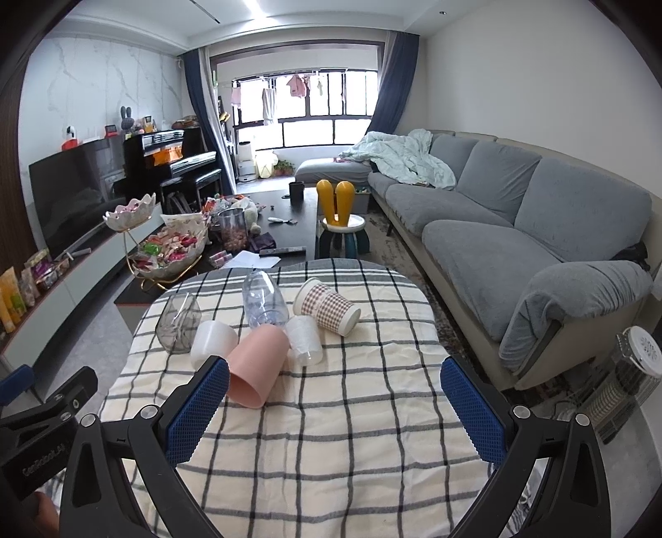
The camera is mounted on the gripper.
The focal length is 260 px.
Operator: What's the distance from my viewpoint to the white cup seen at 213,342, in millimetres? Just the number.
Robot: 318
Operator: How far is the grey sofa seen at 517,215 located from the checked paper cup seen at 327,311, in millimetres? Just the number.
Robot: 1330
Operator: Depth reading at the grey sofa seen at 517,215, in millimetres? Just the number.
Robot: 1114
Operator: What depth would a depth sensor at the camera report for the table seen at 352,435, in millimetres? Just the number.
Robot: 267
Operator: I wonder if the spot at pixel 287,373 is further away from the camera than the spot at pixel 185,189.
Robot: nope
Operator: Please report the distance between the lens and the checked paper cup seen at 327,311. I need it in millimetres. Just the number.
Robot: 383
